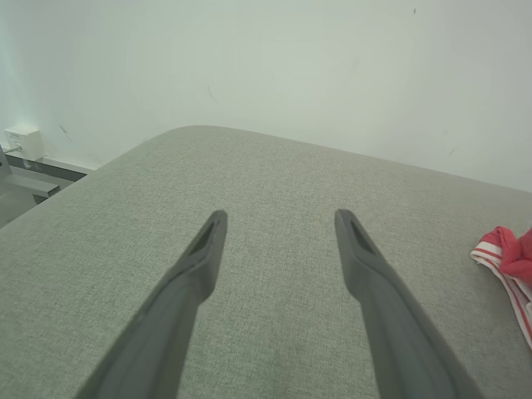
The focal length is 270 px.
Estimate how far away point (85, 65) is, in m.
0.673
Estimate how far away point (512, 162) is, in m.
0.596
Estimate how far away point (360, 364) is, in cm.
18.1
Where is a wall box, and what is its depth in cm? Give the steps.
Location: (22, 141)
Edges: (20, 125), (31, 160)
Size in the image = sqrt((31 - 20)^2 + (160 - 125)^2) = 37 px
Real size: about 11.0 cm
Depth = focal length * real size / size in the image = 270 * 11.0 / 37 = 80.3 cm
